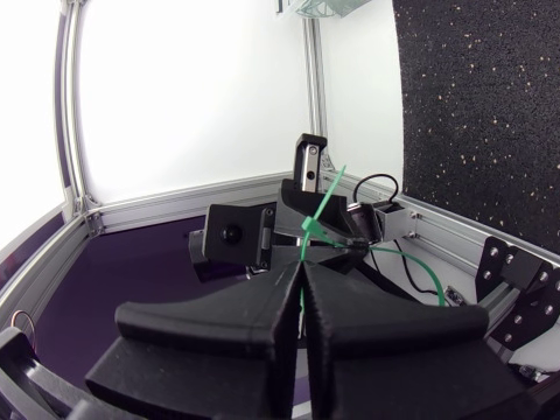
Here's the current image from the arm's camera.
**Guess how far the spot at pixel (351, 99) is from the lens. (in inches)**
Approximately 24.2 in

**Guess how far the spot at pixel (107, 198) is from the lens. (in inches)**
Approximately 26.4 in

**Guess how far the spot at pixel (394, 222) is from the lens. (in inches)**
Approximately 17.8 in

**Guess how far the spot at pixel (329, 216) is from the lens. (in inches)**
Approximately 7.1 in

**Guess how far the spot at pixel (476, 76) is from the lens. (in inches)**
Approximately 10.6 in

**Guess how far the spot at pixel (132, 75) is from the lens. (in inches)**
Approximately 23.5 in

